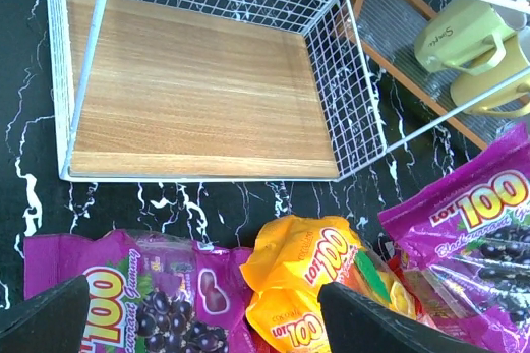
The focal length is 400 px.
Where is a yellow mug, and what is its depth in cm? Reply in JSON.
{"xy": [469, 27], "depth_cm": 49.2}
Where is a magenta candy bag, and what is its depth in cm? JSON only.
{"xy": [166, 348], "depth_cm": 25.9}
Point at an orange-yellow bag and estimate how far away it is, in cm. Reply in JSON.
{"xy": [302, 253], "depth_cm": 31.6}
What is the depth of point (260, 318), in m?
0.299
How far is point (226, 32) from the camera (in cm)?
43.6
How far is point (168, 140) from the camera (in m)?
0.369
